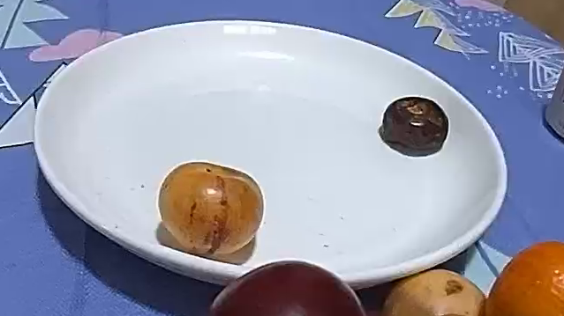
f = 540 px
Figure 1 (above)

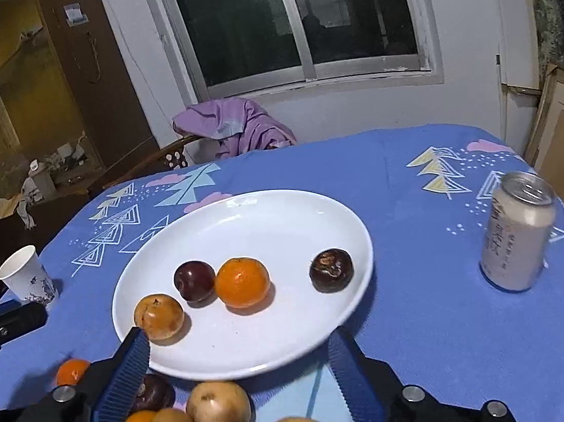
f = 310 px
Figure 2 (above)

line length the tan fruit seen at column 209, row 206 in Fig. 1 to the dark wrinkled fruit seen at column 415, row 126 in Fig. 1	158 millimeters.
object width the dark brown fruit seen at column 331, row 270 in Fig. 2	38 millimeters.
